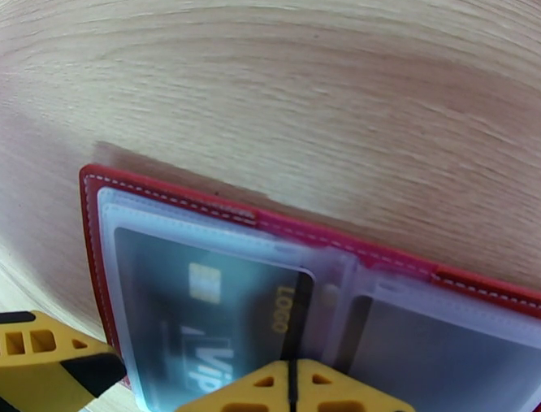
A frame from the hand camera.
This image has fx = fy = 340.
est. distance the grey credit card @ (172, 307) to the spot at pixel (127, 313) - 0.8 inches
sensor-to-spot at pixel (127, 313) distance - 3.9 inches
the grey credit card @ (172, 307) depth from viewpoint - 3.6 inches
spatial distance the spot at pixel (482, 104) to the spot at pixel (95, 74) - 4.1 inches
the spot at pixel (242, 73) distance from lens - 2.9 inches
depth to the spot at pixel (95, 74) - 3.5 inches
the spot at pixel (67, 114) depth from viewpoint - 3.9 inches
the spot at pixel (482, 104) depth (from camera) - 2.2 inches
